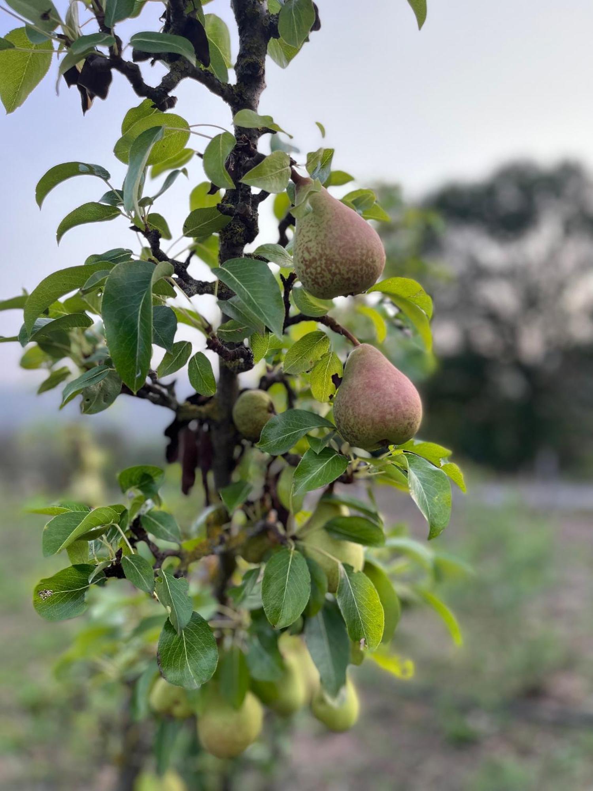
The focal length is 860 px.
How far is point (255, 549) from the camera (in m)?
0.742
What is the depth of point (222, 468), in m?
0.771
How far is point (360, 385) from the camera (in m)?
0.593
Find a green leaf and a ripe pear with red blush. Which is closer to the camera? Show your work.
Green leaf: at (130, 318), depth ≈ 51.3 cm
Ripe pear with red blush: at (335, 246), depth ≈ 57.0 cm
Comparison: 51.3 < 57.0
Answer: green leaf
